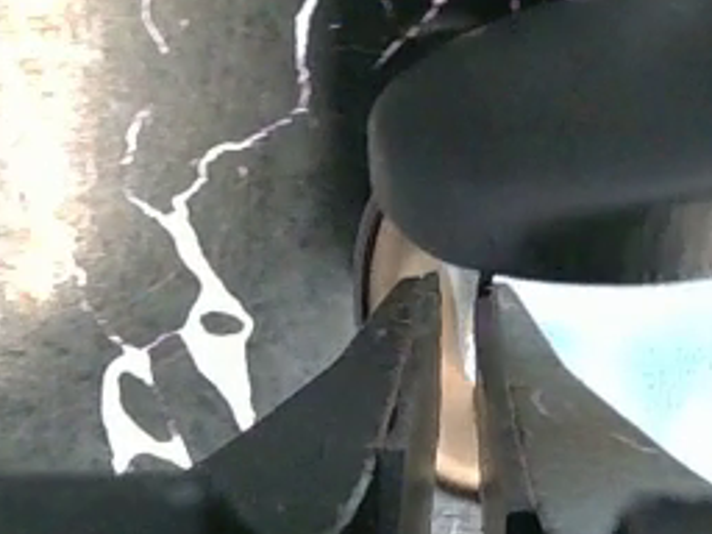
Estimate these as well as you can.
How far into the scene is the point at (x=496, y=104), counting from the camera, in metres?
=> The point at (x=496, y=104) has a depth from the camera of 0.125 m.
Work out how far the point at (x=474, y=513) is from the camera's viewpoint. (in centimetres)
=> The camera is separated from the point at (x=474, y=513) by 19.5 cm.
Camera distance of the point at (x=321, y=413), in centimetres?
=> Measured from the camera, the point at (x=321, y=413) is 9.9 cm away.
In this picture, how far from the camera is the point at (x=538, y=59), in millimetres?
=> The point at (x=538, y=59) sits 131 mm from the camera.
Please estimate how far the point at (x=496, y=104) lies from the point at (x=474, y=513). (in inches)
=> The point at (x=496, y=104) and the point at (x=474, y=513) sit about 3.7 in from each other.
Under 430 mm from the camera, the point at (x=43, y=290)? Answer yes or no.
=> yes
